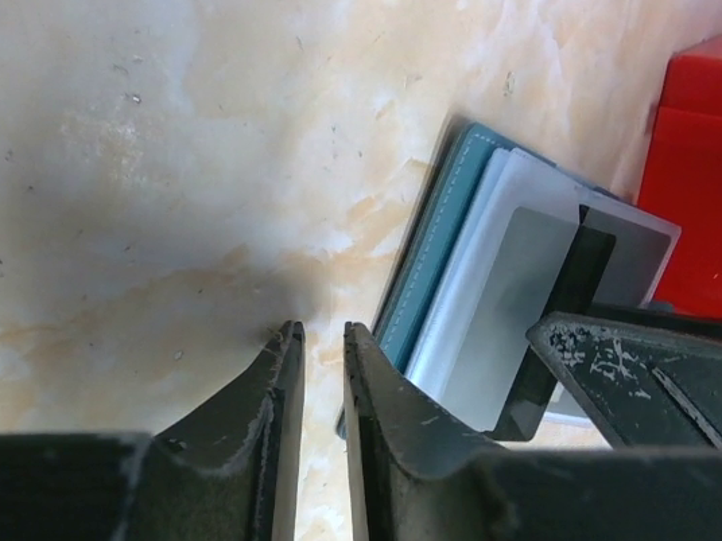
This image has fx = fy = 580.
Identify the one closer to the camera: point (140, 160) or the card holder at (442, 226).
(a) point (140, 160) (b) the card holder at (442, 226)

(a)

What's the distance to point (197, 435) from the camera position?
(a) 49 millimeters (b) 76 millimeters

(b)

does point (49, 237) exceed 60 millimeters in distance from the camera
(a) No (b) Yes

(b)

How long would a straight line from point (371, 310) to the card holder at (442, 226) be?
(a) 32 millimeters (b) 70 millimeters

(a)

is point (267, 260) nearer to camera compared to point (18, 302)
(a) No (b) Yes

(a)

